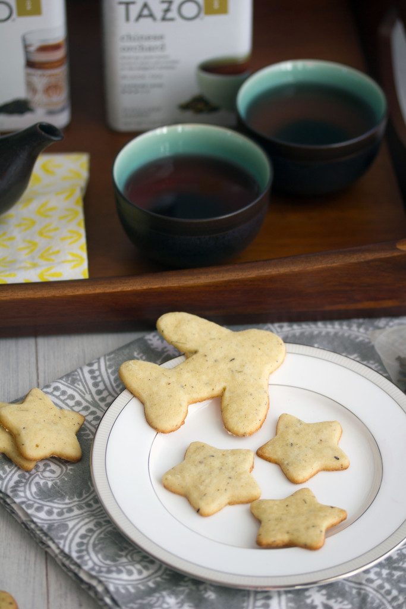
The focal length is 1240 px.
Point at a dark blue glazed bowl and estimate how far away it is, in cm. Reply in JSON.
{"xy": [192, 231], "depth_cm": 82.1}
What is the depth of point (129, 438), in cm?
75.1
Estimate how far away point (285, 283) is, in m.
0.831
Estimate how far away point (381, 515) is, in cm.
72.1
